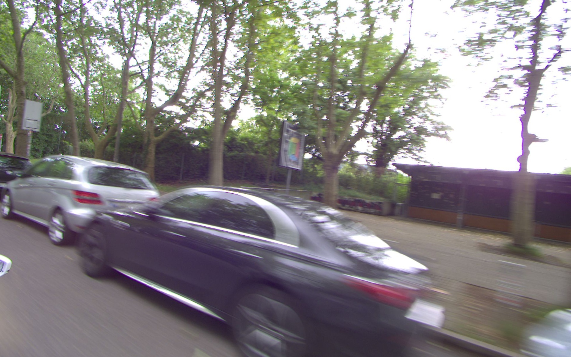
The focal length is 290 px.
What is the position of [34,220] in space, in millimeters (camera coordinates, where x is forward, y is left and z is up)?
(5898, 5074, -660)

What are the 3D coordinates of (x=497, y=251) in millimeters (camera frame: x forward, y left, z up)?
(9993, -7164, -2115)

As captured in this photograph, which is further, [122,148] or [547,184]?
[122,148]

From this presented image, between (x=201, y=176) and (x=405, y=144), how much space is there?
17.2 metres

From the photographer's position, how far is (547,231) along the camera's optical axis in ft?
52.1

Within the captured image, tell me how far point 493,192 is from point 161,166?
23.4m

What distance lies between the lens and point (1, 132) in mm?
36859

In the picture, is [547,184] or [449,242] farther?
[547,184]

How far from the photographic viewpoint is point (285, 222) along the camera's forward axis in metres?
2.69

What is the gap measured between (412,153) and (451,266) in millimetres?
16580

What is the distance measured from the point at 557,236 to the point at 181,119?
26.1 metres

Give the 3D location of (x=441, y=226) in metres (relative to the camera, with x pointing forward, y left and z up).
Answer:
(16.25, -8.56, -2.13)

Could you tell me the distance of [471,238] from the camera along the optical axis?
1271 centimetres

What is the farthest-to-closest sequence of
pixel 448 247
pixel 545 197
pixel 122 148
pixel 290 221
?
pixel 122 148 > pixel 545 197 > pixel 448 247 > pixel 290 221

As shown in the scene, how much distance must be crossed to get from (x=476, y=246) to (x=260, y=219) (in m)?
10.8

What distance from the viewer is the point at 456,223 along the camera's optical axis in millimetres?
18125

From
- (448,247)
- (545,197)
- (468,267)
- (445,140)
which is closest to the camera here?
(468,267)

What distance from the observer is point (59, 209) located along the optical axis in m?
5.55

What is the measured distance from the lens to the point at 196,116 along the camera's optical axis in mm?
28885

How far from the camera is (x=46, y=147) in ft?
133

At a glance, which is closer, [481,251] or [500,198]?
[481,251]

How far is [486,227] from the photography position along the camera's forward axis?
56.8ft

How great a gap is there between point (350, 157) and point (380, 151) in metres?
6.04
